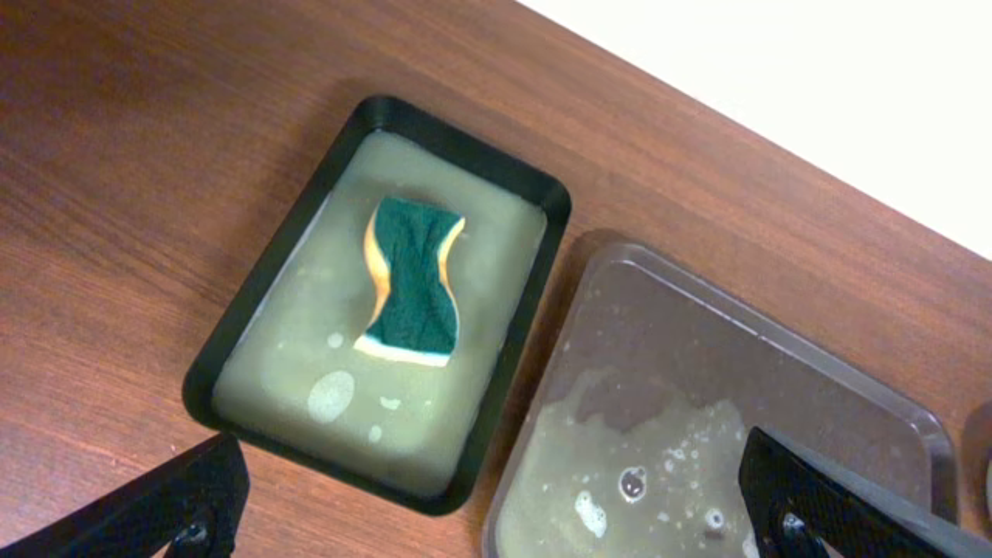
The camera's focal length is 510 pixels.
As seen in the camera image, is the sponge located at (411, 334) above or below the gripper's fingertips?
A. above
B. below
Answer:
A
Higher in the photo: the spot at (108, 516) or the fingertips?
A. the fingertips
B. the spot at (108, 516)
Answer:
A
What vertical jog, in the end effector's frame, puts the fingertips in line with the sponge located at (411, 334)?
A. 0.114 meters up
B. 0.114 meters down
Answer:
B
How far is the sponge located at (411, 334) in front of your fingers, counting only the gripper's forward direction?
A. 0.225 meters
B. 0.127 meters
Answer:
A
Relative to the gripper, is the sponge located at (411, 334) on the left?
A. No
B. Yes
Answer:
B
